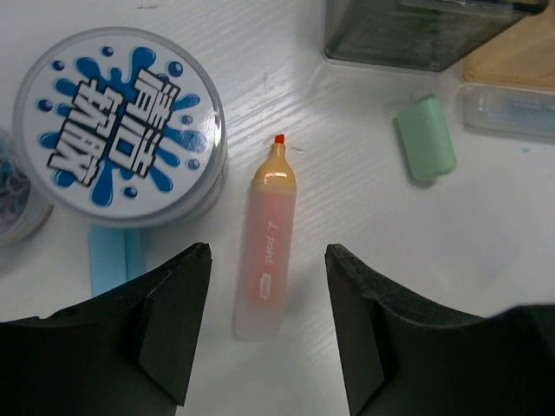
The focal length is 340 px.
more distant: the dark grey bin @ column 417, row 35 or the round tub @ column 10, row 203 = dark grey bin
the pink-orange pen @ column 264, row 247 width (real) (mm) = 26
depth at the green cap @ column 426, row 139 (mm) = 177
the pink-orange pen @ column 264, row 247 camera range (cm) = 16.7
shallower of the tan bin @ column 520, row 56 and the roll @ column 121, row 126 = roll
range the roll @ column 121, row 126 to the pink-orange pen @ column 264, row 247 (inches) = 3.4
